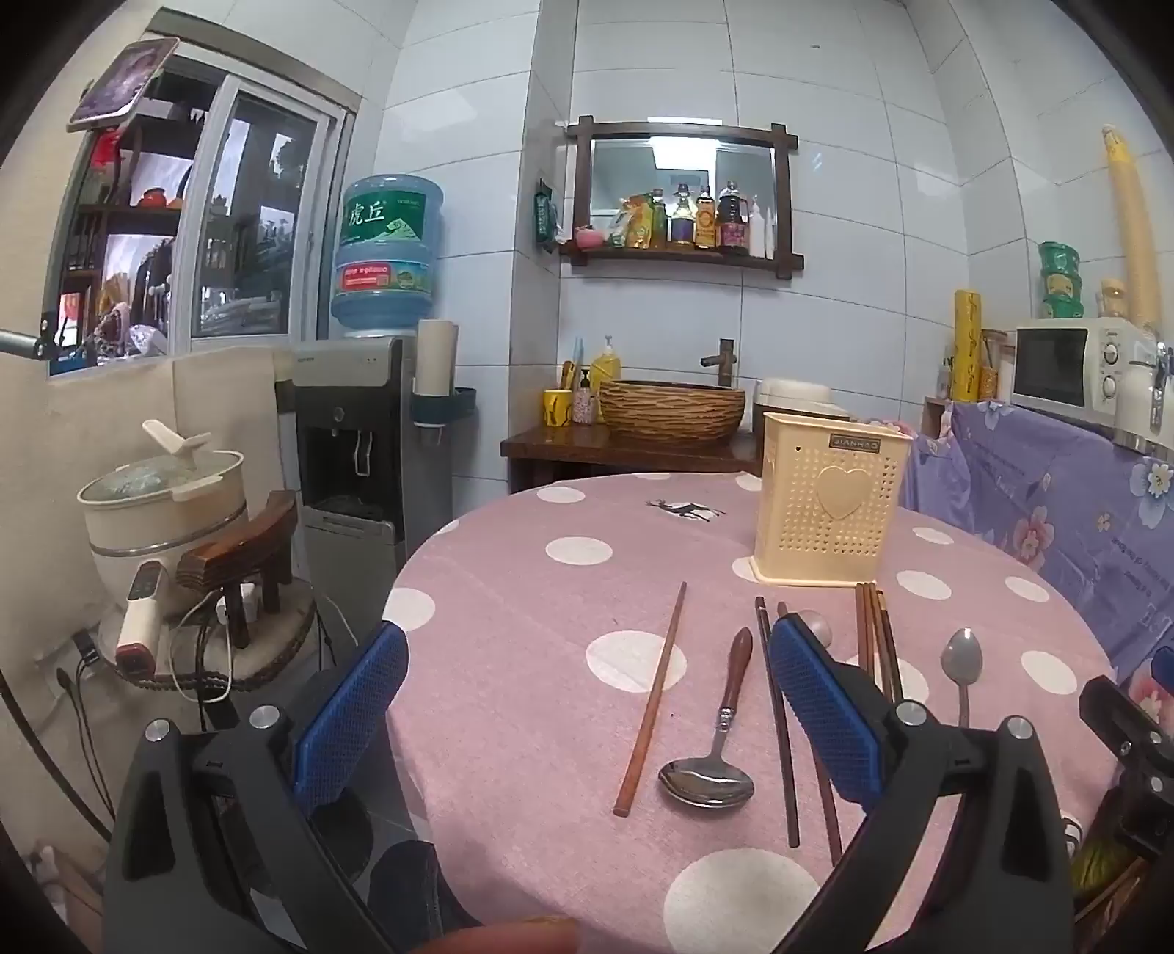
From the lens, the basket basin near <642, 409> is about 102.1 centimetres away.
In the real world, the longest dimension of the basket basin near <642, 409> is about 34.9 centimetres.
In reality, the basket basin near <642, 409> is 13.6 centimetres wide.
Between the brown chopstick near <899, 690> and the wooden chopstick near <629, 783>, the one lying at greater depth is the brown chopstick.
